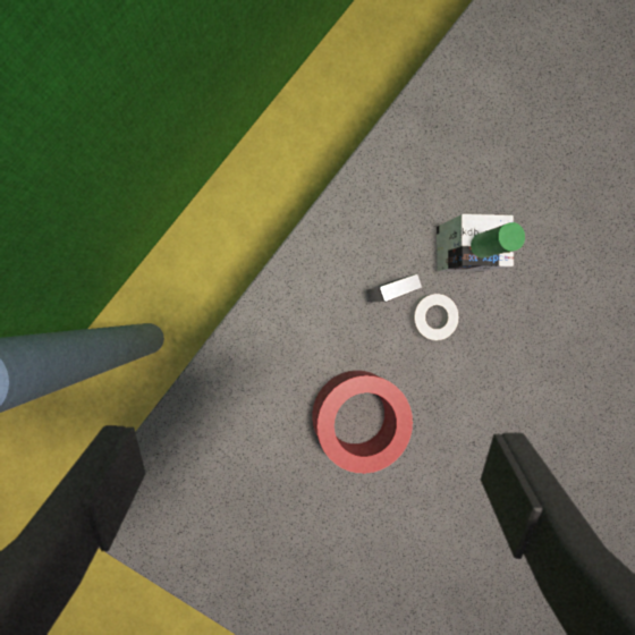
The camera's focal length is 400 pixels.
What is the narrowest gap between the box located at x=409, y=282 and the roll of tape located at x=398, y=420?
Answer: 9 centimetres.
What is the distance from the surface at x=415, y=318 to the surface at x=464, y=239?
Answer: 11 centimetres.
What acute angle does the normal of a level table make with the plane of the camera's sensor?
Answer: 82 degrees.
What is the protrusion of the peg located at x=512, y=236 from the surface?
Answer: 6 centimetres.
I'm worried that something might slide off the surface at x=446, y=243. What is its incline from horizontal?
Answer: 90 degrees.
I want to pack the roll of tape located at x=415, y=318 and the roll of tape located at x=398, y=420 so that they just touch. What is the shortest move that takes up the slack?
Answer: 7 centimetres.
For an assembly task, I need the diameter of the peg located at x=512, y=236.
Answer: 3 centimetres.
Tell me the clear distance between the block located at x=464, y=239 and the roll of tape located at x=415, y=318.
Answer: 3 centimetres.
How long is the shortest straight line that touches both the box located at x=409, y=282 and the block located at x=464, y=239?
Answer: 5 centimetres.
